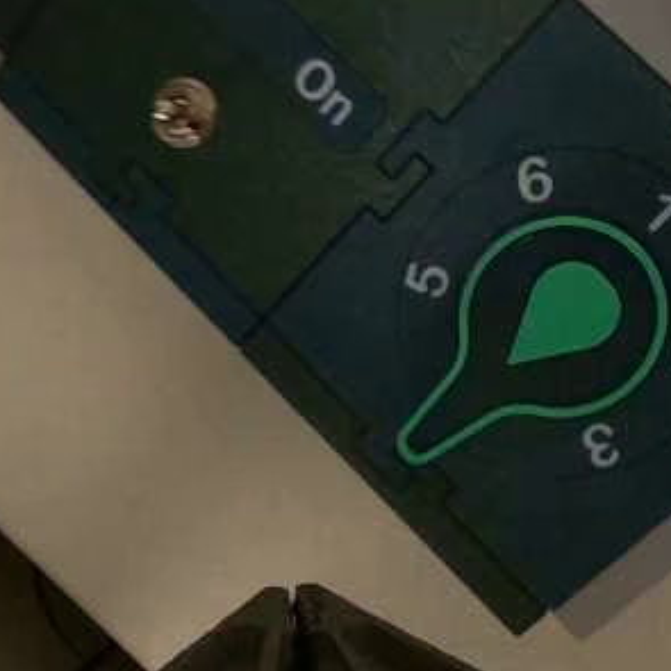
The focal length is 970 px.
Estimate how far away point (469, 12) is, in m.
0.216
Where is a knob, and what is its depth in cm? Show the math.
Pixel: (556, 326)
Edge pixels: (495, 242), (545, 417)
Apparent size = √((545 - 495)² + (417 - 242)²) = 182 px
Actual size ≈ 3.9 cm
Distance from the camera = focal length × actual size / apparent size = 970 × 3.9 / 182 = 20.8 cm
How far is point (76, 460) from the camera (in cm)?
36.4
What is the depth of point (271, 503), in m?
0.341
